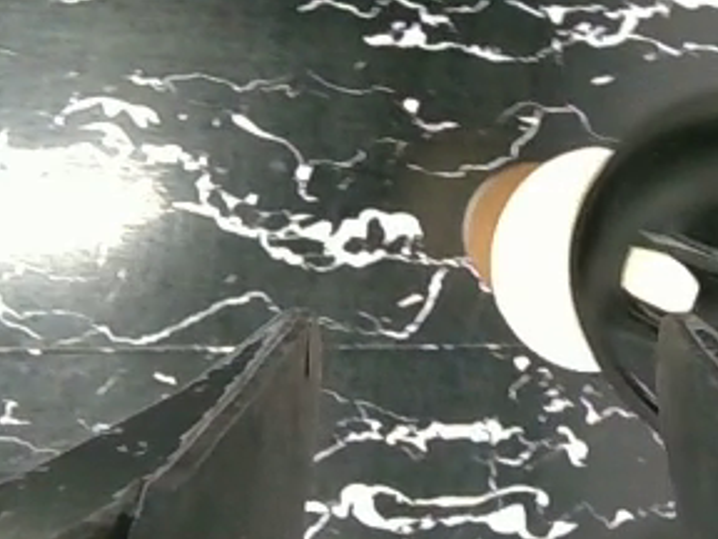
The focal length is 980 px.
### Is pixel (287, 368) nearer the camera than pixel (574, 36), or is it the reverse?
Pixel (287, 368)

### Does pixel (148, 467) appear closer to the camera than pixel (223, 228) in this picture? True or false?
True

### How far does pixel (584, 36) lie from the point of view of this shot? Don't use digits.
Forty-six centimetres

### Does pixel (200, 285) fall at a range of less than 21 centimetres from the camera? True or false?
False

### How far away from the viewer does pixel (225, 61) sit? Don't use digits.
Forty-three centimetres

